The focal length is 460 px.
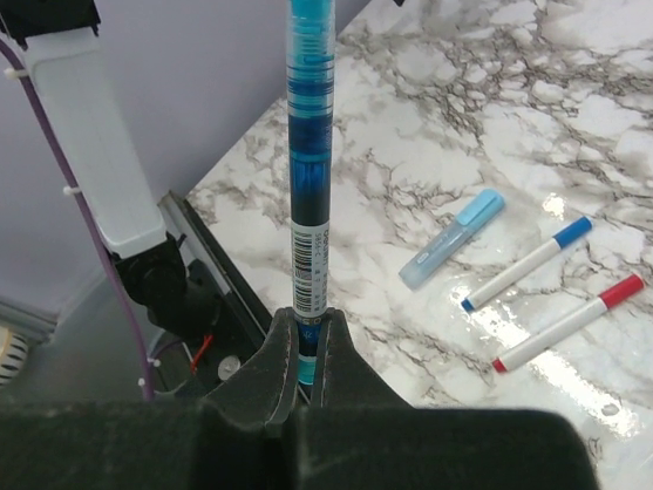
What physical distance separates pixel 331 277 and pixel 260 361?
0.393 metres

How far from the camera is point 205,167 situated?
2.537ft

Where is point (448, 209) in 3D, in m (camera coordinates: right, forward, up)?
(0.121, 0.457, 0.035)

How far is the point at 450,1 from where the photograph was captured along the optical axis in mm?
626

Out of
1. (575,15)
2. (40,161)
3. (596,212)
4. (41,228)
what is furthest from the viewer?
(41,228)

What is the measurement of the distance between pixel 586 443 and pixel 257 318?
338 millimetres

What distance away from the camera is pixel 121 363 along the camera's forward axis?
0.607 m

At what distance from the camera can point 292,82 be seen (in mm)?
94

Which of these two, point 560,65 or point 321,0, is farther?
point 560,65

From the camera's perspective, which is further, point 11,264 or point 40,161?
point 11,264

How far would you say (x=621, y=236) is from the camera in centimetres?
35.6

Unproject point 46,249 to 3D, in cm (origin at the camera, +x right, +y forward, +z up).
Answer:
(-43.1, 70.8, -0.7)

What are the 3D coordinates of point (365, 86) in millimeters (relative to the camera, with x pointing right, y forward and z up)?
(53, 630, 215)

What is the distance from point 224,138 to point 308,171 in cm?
69.5

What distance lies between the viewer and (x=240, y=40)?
69.4 cm

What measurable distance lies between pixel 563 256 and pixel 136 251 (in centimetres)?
38.0

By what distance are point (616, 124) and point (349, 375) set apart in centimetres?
42.8

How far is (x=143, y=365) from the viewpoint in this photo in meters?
0.566

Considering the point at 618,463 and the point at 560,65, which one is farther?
the point at 560,65

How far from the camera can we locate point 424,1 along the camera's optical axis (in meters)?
0.656

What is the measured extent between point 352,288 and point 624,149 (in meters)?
0.274

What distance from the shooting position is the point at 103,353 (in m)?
0.640

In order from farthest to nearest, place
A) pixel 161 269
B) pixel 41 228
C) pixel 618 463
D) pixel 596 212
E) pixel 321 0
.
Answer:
1. pixel 41 228
2. pixel 161 269
3. pixel 596 212
4. pixel 618 463
5. pixel 321 0
